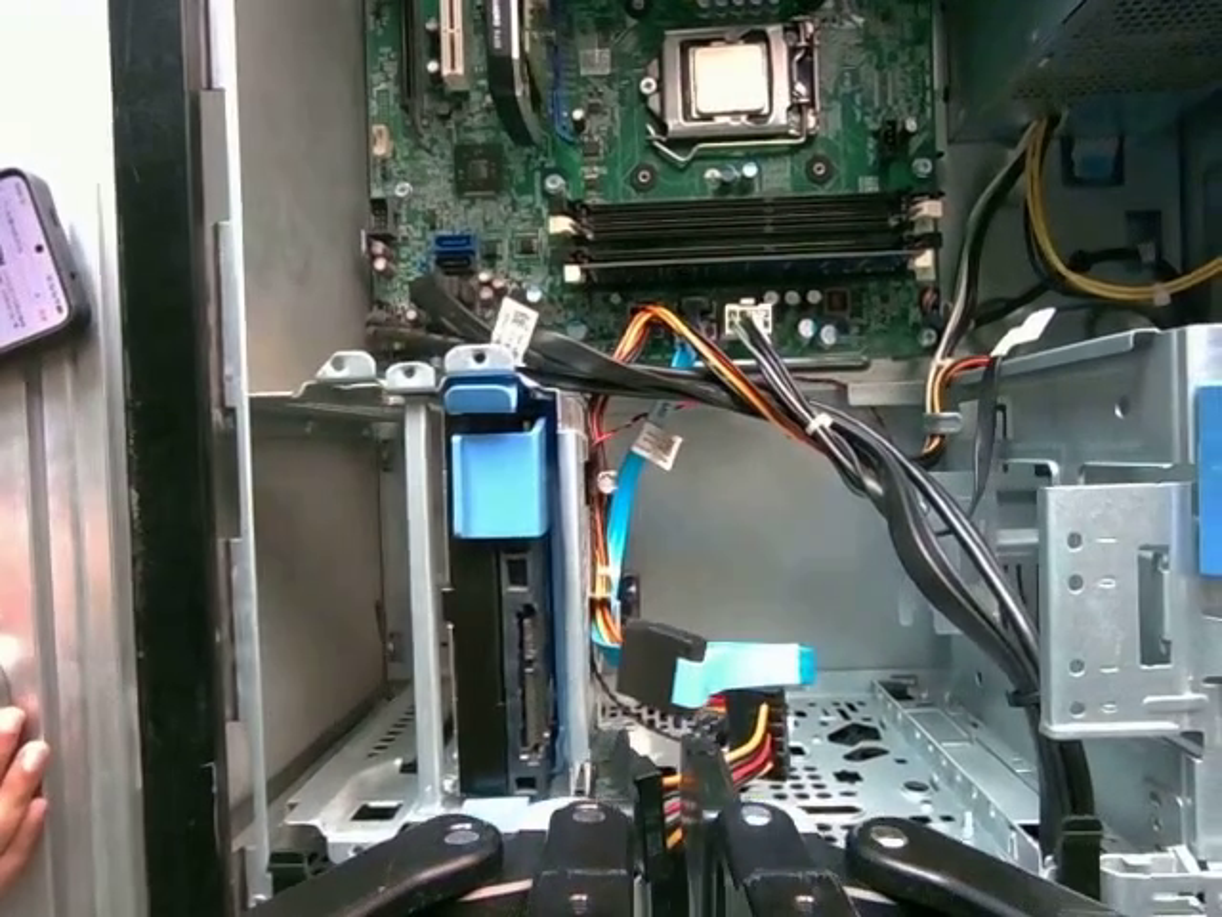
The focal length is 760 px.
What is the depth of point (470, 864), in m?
0.097
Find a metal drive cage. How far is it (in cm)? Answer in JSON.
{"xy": [426, 572], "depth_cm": 19.3}
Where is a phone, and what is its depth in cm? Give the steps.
Location: (29, 256)
Edges: (44, 182), (44, 339)
Apparent span = 339 - 182 = 157 px
True span ≈ 7.4 cm
Depth = focal length · true span / apparent span = 760 · 7.4 / 157 = 35.8 cm
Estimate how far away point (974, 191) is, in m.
0.327
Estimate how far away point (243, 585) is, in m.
0.181
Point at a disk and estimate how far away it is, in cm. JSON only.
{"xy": [501, 675], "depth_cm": 19.4}
